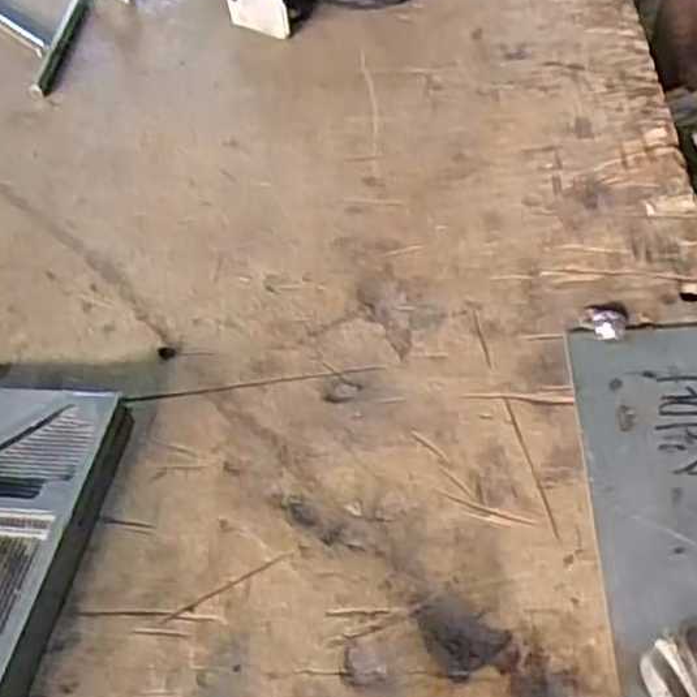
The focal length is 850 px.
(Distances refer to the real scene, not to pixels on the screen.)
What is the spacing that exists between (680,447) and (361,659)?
10.2cm

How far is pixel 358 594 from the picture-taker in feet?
0.685

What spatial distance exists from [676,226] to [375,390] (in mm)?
121

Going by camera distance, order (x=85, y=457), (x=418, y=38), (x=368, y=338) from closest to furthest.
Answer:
(x=85, y=457) → (x=368, y=338) → (x=418, y=38)

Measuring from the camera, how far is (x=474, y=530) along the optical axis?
0.217m

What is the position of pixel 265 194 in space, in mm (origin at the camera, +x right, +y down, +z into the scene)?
(-31, -58, 329)

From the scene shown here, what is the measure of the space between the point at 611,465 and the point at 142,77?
28.5 centimetres

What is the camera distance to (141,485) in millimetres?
240

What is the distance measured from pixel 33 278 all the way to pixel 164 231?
4.9 cm

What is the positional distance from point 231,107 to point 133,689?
252mm

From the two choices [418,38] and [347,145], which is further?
[418,38]

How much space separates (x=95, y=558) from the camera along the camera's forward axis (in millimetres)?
224

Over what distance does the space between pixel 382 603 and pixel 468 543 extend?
2.7 cm

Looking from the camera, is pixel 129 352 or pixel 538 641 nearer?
pixel 538 641

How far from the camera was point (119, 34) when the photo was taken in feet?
1.404

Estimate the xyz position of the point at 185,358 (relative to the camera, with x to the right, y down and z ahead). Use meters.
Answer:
(-0.052, 0.004, 0.273)

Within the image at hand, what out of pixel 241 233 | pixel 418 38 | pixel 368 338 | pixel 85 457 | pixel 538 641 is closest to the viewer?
pixel 538 641

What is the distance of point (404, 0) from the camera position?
0.413m

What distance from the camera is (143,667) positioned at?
20.2cm

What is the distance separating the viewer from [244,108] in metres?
0.370

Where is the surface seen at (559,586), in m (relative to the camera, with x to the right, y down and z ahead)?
(0.052, 0.058, 0.204)

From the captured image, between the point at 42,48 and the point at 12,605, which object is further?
the point at 42,48

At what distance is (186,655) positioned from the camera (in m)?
0.203
